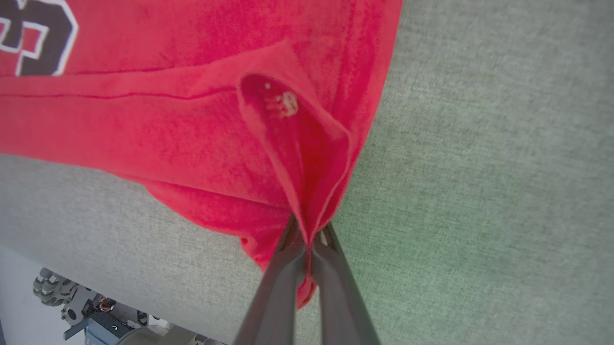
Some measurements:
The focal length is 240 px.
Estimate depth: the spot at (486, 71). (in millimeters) 81 millimeters
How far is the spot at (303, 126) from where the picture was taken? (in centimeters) 9.3 centimeters
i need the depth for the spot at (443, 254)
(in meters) 0.098 meters
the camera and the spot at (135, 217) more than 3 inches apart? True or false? true
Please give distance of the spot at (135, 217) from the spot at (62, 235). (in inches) 2.7 inches
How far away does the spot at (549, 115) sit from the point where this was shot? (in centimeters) 8.0 centimeters
